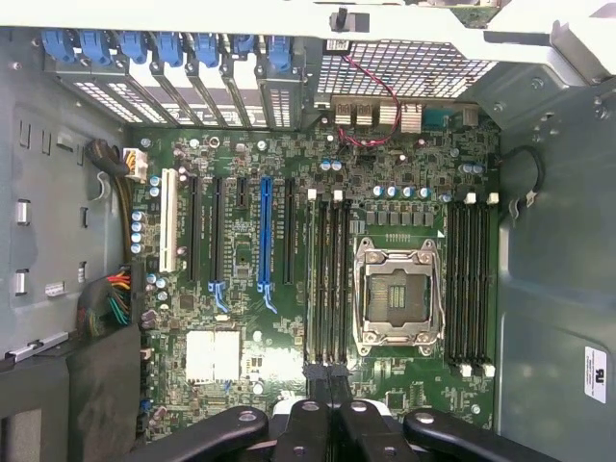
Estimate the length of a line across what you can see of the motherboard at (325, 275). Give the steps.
Physical size ≈ 30.6 cm
Endpoints: (146, 282), (495, 270)
Apparent size = √((495 − 146)² + (282 − 270)²) = 349 px
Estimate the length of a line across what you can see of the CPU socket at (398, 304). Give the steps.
Physical size ≈ 8.3 cm
Endpoints: (398, 249), (398, 345)
Apparent size = 345 − 249 = 96 px
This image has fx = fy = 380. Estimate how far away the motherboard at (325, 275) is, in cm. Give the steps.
Distance = focal length × physical size ÷ apparent size = 380 × 30.6 ÷ 349 = 33.3 cm
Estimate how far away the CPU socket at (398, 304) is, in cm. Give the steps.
Distance = focal length × physical size ÷ apparent size = 380 × 8.3 ÷ 96 = 32.9 cm
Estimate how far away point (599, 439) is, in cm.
22.5
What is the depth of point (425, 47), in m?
0.222
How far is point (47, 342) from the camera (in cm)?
22.6
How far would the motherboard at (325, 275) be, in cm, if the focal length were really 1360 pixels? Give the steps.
Distance = focal length × physical size ÷ apparent size = 1360 × 30.6 ÷ 349 = 119.2 cm
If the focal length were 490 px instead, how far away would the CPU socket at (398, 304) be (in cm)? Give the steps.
Distance = focal length × physical size ÷ apparent size = 490 × 8.3 ÷ 96 = 42.4 cm
